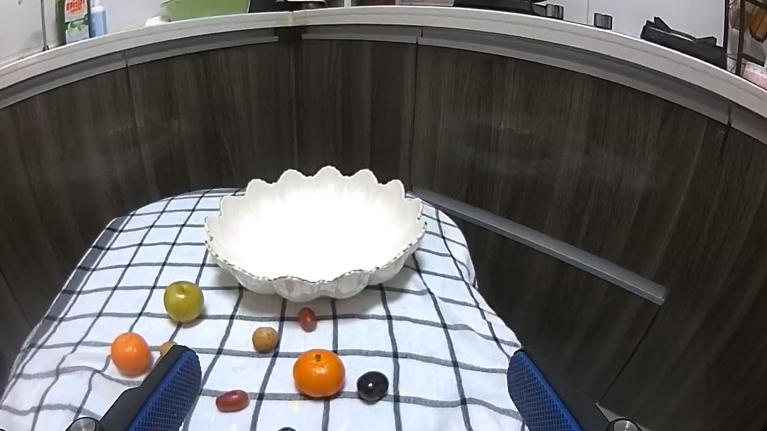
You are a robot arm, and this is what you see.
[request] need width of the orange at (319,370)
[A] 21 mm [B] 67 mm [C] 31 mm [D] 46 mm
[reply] D
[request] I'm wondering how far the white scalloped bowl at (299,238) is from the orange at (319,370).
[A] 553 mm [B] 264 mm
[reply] B
